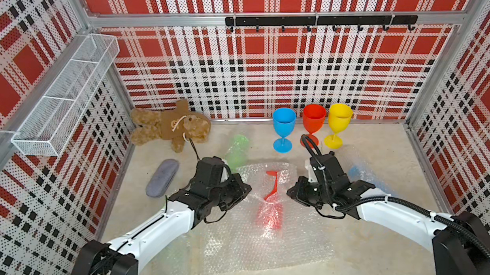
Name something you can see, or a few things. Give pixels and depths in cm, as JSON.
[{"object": "blue wine glass", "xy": [282, 145], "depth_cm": 114.6}, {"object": "wrapped yellow glass", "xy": [338, 123], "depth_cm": 105.3}, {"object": "wrapped pale green glass", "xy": [175, 260], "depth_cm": 78.7}]
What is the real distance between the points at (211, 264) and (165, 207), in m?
0.338
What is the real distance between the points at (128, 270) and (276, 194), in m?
0.500
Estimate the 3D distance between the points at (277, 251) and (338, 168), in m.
0.344
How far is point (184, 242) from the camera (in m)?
0.836
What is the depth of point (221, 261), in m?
0.835
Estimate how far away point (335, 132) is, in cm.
112.2
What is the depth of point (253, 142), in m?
1.162
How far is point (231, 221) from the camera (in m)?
0.902
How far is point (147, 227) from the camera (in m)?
0.519
